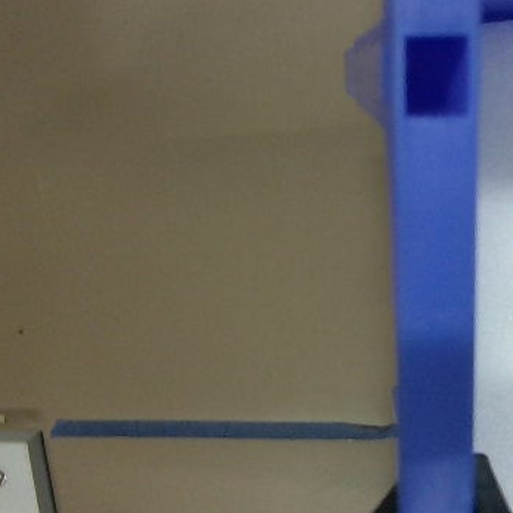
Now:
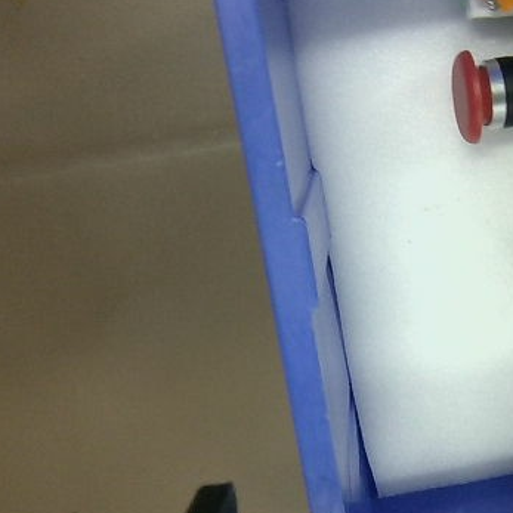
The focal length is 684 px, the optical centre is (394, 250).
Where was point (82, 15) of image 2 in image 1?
out of view
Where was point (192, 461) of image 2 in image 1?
[159, 290]
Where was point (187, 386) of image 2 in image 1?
[164, 202]
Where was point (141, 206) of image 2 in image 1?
out of view
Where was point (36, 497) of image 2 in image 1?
out of view
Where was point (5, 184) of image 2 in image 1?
out of view
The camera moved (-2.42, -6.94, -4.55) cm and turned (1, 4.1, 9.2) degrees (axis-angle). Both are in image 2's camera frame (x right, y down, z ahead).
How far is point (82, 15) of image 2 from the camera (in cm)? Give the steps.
In image 1: out of view, so can't triangulate
Depth by eye ≈ 31.7 cm
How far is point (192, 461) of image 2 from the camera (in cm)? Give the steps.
In image 1: (159, 290)
Lens distortion: small
Without the rotation = (159, 290) rotated by (-1, -4.1, -9.2) degrees = (113, 345)
Disparity in y = 345 - 461 = -116 px
Pixels from centre = 345 - 250 = 95 px
Depth = (focal length · move down - pixels from centre · move ahead) / disparity = (684 · (-6.94) - 95 · (-4.55)) / (-116) = (-4746.96 - (-432.25)) / (-116) = -4314.71 / (-116) = 37.2 cm
